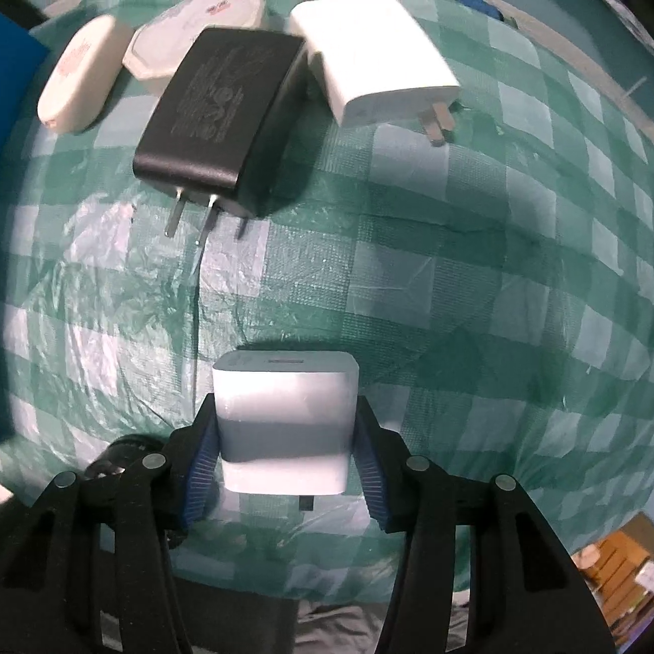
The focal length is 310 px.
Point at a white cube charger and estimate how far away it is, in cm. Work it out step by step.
Location: (285, 407)
Edge pixels: (218, 422), (353, 423)
Span in pixels = sqrt((353 - 218)**2 + (423 - 422)**2) = 135 px
Physical span ~ 4.6 cm
Distance = focal length * physical span / span in pixels = 310 * 4.6 / 135 = 10.6 cm
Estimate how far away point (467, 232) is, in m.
0.108
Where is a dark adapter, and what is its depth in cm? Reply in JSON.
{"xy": [212, 142], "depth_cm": 7.5}
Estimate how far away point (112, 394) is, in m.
0.129
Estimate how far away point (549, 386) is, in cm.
11.4
